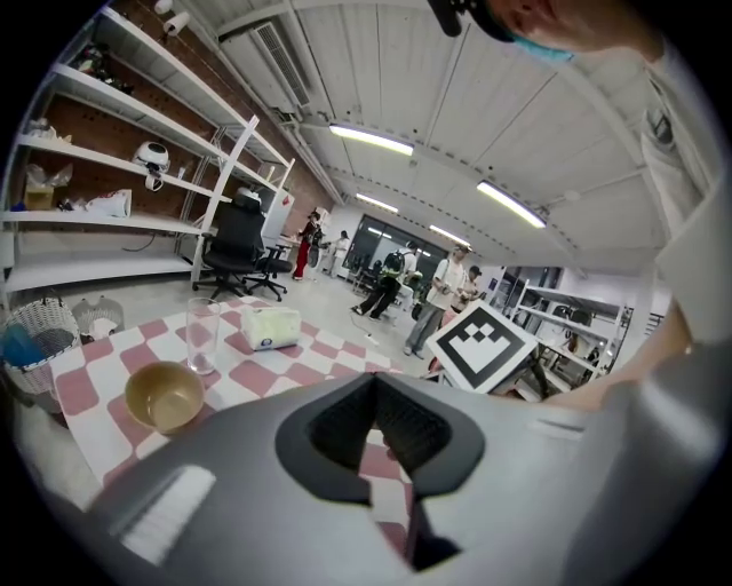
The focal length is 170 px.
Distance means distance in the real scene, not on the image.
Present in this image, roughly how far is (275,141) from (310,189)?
1.822m

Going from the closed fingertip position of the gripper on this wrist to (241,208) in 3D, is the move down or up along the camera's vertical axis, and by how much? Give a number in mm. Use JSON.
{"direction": "up", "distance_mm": 985}

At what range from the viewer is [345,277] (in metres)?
5.558

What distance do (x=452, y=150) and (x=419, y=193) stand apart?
5.794 feet

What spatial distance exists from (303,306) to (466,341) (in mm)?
2464

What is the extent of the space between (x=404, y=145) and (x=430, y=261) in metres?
3.674

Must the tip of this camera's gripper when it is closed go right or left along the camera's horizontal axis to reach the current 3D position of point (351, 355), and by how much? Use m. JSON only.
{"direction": "left", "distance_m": 0.064}

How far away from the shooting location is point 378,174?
3.461 m

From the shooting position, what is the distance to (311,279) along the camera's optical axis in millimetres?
3976

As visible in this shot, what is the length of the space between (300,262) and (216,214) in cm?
188.8

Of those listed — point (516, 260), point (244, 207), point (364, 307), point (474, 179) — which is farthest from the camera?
point (516, 260)

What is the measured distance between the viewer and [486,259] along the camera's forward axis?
16.195 ft

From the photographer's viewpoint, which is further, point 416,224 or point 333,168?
point 416,224

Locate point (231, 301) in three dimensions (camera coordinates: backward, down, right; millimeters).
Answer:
(-476, 37, -453)

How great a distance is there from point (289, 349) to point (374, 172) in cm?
409.5

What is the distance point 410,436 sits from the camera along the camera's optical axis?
7.4 cm

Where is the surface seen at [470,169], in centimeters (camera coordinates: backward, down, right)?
(-196.6, -173.2, 145.0)

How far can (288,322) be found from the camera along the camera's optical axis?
16.36 inches

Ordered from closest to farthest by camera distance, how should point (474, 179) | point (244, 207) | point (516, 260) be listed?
point (244, 207), point (474, 179), point (516, 260)

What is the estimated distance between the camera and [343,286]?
4763 mm

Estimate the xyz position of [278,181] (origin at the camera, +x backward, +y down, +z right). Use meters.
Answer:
(-2.199, -1.670, -1.396)

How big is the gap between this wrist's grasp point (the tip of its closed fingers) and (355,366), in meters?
0.398

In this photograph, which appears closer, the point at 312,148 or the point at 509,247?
the point at 312,148

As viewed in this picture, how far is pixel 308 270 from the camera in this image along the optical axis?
158.67 inches

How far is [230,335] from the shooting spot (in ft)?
1.130

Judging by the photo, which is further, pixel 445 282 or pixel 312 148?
pixel 312 148

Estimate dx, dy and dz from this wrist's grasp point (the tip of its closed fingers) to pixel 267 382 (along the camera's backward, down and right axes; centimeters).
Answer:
(-17.3, 12.8, -20.8)
